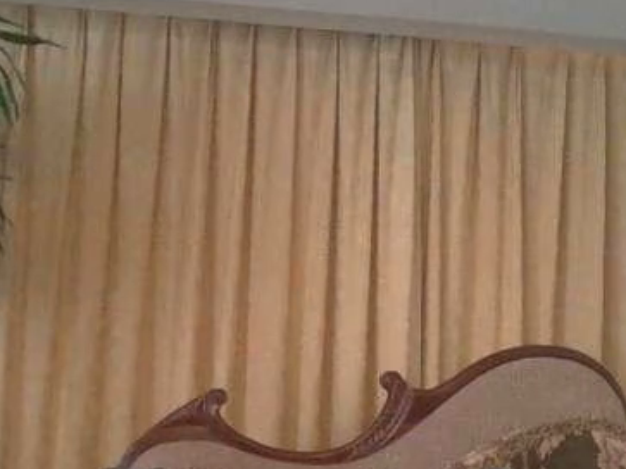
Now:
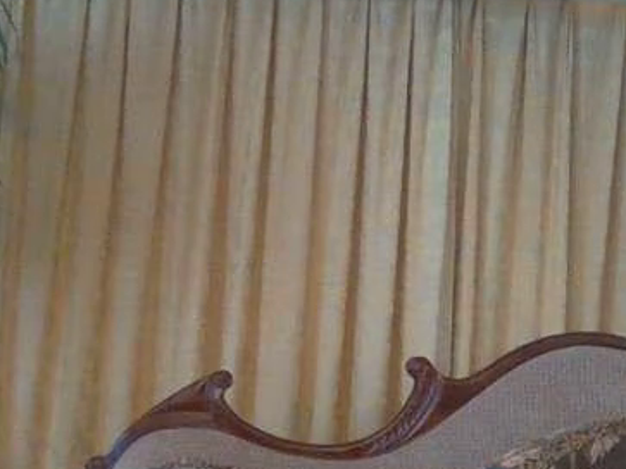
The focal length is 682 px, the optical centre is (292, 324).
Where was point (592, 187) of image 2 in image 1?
[542, 214]
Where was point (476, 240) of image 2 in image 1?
[441, 264]
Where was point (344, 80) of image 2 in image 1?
[317, 123]
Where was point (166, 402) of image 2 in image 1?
[168, 418]
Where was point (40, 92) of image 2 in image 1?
[42, 140]
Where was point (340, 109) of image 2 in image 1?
[315, 150]
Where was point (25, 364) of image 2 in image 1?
[33, 388]
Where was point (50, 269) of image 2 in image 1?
[55, 301]
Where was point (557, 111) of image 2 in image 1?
[509, 147]
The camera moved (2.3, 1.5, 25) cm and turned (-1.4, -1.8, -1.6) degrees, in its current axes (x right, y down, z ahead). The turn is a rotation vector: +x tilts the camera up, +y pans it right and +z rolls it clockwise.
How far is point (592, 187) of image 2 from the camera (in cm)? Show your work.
Match in image 1: (542, 214)
Lens distortion: small
With the camera's turn undone = (542, 214) rotated by (1.4, 1.8, 1.6) degrees = (571, 203)
Shift in x = 571 - 592 = -21 px
Pixels from centre = 571 - 292 = 279 px
Depth = (focal length * move right - pixels from centre * move ahead) / shift = (682 * 2.3 - 279 * 25) / (-21) = (1568.6 - 6975) / (-21) = -5406.4 / (-21) = 257.4 cm
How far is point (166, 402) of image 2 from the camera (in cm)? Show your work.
Match in image 1: (168, 418)
Lens distortion: small
With the camera's turn undone = (168, 418) rotated by (1.4, 1.8, 1.6) degrees = (188, 397)
Shift in x = 188 - 166 = 22 px
Pixels from centre = 188 - 292 = -104 px
Depth = (focal length * move right - pixels from centre * move ahead) / shift = (682 * 2.3 - (-104) * 25) / 22 = (1568.6 - (-2600)) / 22 = 4168.6 / 22 = 189.5 cm
